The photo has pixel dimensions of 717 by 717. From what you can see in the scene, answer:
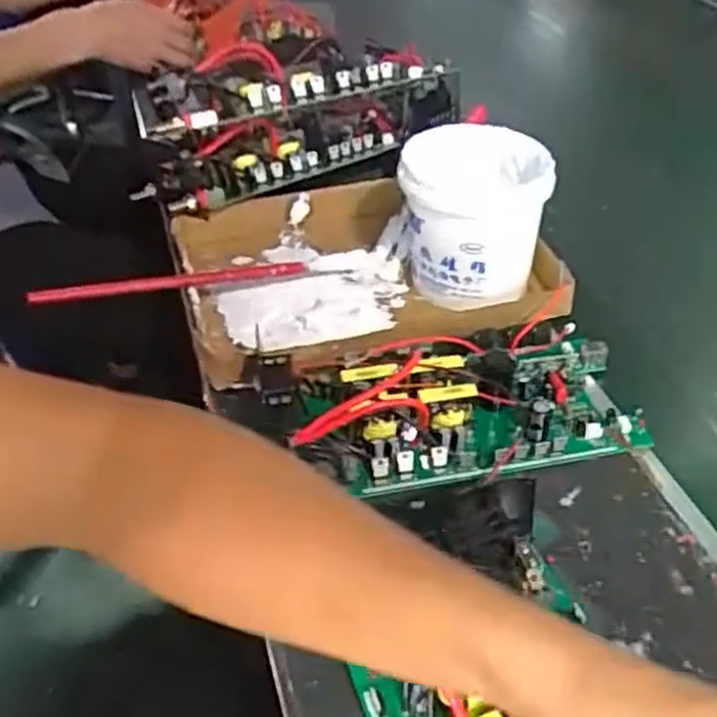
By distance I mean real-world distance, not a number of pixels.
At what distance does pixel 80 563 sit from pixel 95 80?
1.545 meters

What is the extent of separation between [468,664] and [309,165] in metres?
0.582

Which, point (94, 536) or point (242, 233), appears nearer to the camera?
point (94, 536)

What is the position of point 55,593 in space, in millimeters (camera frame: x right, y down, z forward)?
(-488, 392, 1270)

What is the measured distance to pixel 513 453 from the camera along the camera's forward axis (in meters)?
0.488

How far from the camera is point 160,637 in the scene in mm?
1247

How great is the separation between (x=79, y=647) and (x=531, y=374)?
3.381 feet

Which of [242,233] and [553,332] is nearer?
[553,332]

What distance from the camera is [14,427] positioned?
0.323m

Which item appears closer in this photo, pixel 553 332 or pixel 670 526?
pixel 670 526

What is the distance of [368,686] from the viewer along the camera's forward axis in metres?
0.374

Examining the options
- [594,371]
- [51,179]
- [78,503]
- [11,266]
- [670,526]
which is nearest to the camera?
[78,503]

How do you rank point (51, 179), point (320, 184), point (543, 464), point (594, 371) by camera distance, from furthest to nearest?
point (51, 179) → point (320, 184) → point (594, 371) → point (543, 464)

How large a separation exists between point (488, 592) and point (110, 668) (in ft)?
3.788

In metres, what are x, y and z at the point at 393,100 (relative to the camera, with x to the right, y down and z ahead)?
(0.045, -0.285, 0.839)

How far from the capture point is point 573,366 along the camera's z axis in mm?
558

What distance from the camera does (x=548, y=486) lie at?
48.1cm

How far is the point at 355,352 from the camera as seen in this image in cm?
57.3

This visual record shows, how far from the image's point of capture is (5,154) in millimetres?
1122

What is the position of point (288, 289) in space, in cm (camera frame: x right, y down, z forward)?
(-5.7, -6.0, 67.7)

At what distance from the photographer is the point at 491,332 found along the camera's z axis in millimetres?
604

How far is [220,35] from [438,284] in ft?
2.325

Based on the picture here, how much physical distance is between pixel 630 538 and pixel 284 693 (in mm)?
231
